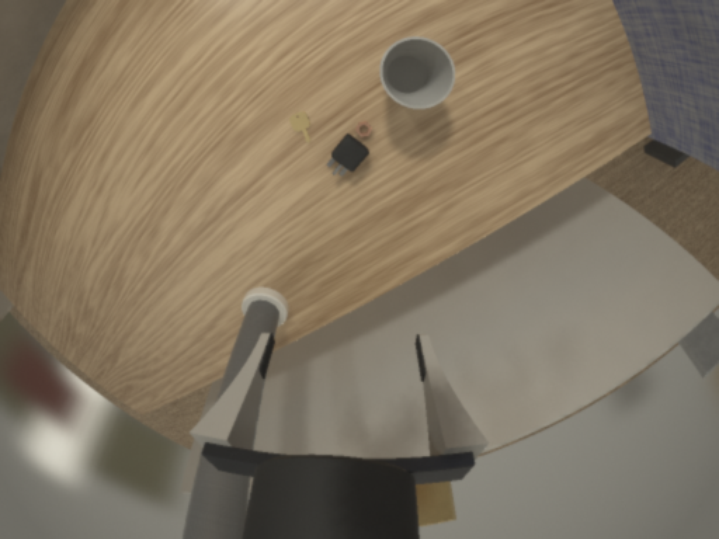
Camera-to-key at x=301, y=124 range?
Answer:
Approximately 37.2 cm
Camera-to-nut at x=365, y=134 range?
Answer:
Approximately 37.7 cm
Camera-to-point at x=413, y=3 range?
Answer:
Approximately 27.8 cm
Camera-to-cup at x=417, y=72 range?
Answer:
Approximately 33.2 cm
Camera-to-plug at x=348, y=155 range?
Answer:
Approximately 37.2 cm
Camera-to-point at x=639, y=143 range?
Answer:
Approximately 115.5 cm
